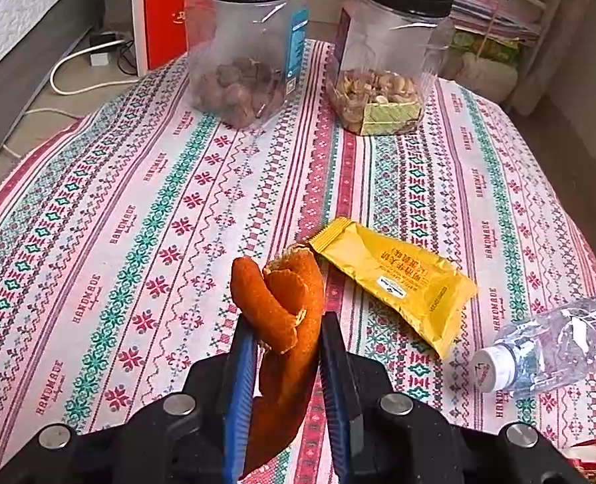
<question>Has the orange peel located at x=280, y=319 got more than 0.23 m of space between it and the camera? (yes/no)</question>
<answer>No.</answer>
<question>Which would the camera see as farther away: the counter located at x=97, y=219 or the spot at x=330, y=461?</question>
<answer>The counter located at x=97, y=219.</answer>
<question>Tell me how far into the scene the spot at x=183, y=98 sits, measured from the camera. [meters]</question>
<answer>0.427 m.</answer>
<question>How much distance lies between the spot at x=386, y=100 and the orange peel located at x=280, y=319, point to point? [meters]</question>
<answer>0.344 m.</answer>
